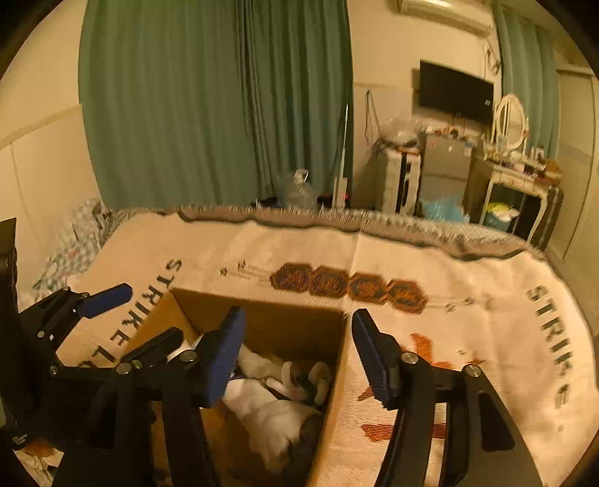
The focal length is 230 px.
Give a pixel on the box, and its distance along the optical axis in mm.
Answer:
(261, 321), 240 mm

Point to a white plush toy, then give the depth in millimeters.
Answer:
[277,412], 162 millimeters

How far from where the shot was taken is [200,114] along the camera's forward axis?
118.2cm

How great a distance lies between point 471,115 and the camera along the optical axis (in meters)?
1.242

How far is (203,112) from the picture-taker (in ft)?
3.952

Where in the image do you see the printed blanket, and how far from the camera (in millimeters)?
(449,321), 279 millimeters

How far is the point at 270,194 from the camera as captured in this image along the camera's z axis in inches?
87.07

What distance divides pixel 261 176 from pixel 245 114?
62.7cm

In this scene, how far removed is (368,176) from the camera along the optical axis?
1865mm

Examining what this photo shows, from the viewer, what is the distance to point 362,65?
4.464 feet

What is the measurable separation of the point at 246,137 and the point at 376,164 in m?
1.159

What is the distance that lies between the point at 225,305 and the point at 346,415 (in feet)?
0.610

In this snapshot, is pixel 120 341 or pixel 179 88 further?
pixel 179 88

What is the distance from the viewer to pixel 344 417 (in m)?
0.206

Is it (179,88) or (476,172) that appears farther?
(476,172)

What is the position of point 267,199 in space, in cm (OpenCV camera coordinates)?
(-28.9, -49.4, 216.3)

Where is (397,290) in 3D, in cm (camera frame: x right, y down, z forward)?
(16.0, 6.2, 34.3)

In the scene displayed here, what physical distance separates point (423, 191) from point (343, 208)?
0.717 m

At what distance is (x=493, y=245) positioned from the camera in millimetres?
392

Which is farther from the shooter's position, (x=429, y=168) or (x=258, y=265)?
(x=429, y=168)
